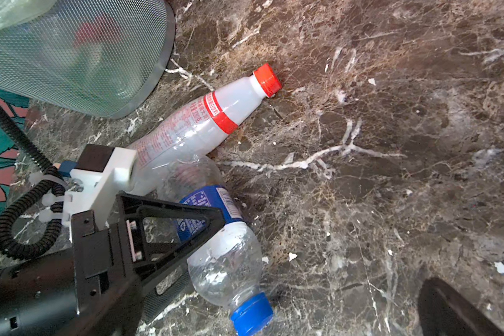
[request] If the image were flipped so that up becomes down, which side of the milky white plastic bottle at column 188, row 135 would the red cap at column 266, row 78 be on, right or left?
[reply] right
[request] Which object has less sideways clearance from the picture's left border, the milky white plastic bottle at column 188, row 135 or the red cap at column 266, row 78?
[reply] the milky white plastic bottle
